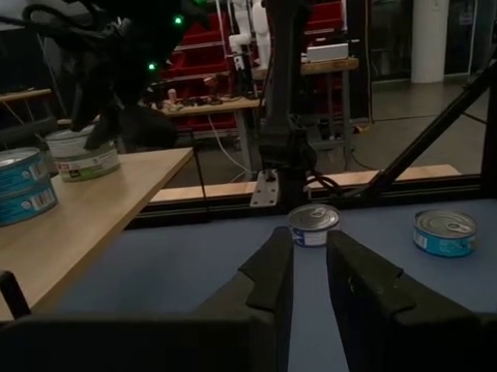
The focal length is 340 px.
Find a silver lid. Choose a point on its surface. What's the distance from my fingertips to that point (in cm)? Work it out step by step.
Where the fingertips would meet: at (314, 247), depth ≈ 11.0 cm
Silver lid: at (313, 217), depth ≈ 54.5 cm
Forward = object depth - fingertip depth = 54.5 - 11.0 = 43.5 cm
Right of the fingertips ≈ 3.7 cm
Down from the fingertips ≈ 2.7 cm
Distance = √(forward² + right² + down²) = √(43.5² + 3.7² + 2.7²) = 43.7 cm
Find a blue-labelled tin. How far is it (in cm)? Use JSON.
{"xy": [445, 227], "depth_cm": 47.0}
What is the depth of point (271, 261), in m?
0.080
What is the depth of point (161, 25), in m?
0.350
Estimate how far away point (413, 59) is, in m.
4.783
